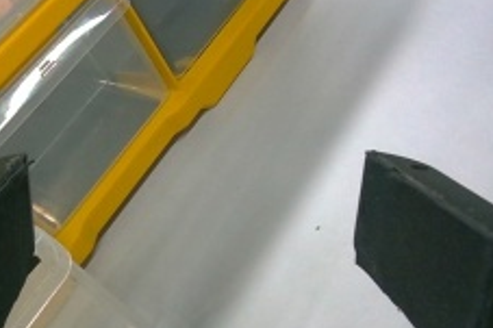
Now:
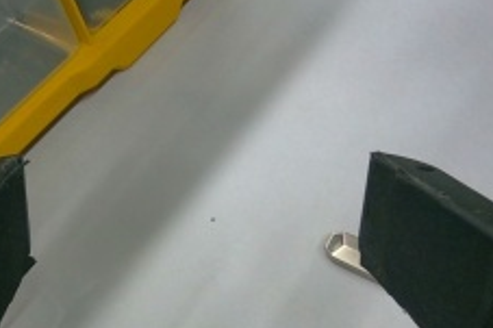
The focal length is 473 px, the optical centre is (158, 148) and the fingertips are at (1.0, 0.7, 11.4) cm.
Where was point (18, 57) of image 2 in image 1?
[115, 112]
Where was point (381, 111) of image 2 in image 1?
[472, 103]
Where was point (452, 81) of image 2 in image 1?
out of view
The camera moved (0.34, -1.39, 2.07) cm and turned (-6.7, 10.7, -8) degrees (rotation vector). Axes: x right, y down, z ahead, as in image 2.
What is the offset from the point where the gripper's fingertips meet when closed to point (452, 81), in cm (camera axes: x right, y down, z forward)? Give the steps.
Same point in image 1: out of view, so can't triangulate
Estimated depth ≈ 21.8 cm
Right of the camera ≈ 13.7 cm
Down from the camera ≈ -3.1 cm
From the fingertips = (right, down, depth) − fingertips = (13.7, -3.1, 21.8) − (1.0, 0.7, 11.4) = (12.7, -3.8, 10.4) cm
Would the fingertips close on that exact spot? no
